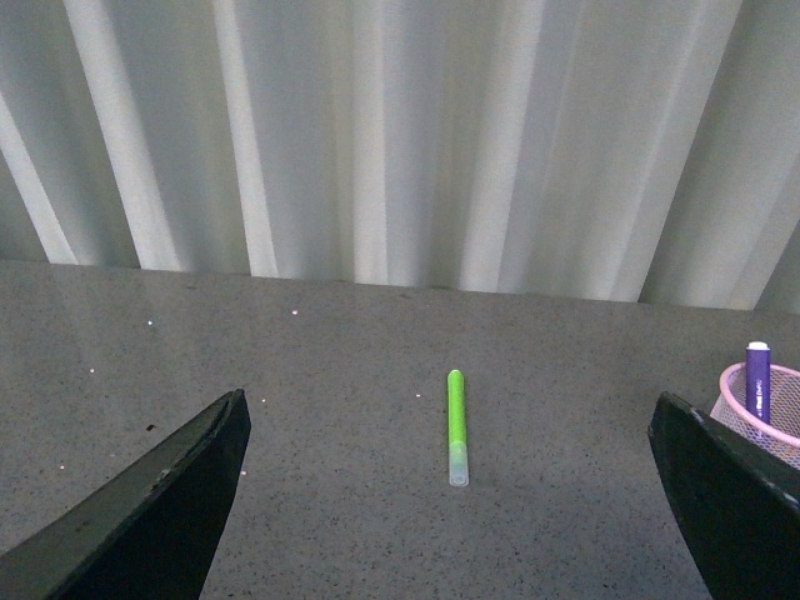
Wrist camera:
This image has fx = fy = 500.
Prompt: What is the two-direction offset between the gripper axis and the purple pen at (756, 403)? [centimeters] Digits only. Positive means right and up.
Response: 27.1, -18.9

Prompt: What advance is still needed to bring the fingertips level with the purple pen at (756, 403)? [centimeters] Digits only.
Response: 22.0

